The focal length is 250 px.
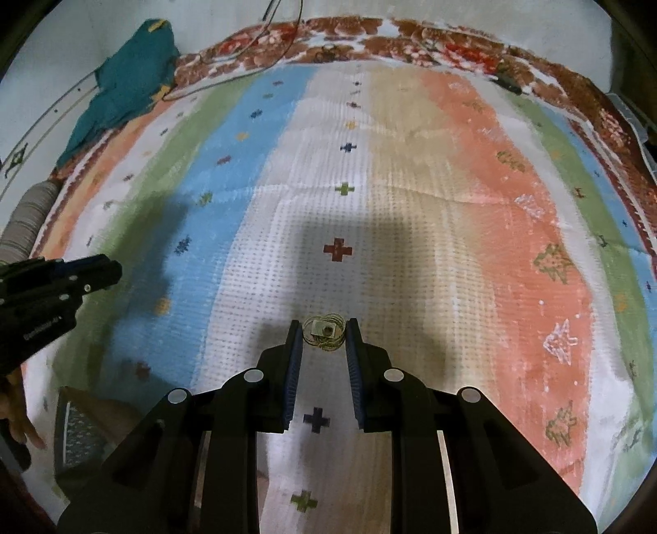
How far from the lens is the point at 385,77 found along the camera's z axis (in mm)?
345

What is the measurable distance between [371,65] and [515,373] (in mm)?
546

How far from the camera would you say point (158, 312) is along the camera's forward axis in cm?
17.2

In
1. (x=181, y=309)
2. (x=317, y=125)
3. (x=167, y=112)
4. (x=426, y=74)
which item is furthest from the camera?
(x=167, y=112)

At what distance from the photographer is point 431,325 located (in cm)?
14.8

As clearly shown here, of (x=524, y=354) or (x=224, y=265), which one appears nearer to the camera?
(x=524, y=354)

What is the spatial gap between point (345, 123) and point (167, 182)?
23.0cm

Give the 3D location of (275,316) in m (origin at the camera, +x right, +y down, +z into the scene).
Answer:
(-0.034, 0.032, 0.161)

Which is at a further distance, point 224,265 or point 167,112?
point 167,112

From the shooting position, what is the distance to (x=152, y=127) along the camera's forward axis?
14.10 inches

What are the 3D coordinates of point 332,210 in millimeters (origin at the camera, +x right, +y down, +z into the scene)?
(3, -46, 197)

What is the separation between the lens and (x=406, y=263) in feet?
0.55

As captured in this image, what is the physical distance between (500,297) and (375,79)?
0.40 meters

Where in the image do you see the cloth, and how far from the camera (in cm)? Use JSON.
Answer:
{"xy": [411, 185], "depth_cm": 20.3}

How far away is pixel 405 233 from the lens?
0.18 meters

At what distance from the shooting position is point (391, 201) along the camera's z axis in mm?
195

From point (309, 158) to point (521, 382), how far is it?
0.26 metres

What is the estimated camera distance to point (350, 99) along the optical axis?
0.30 m

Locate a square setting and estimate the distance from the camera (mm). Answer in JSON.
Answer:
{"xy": [325, 332], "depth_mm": 118}
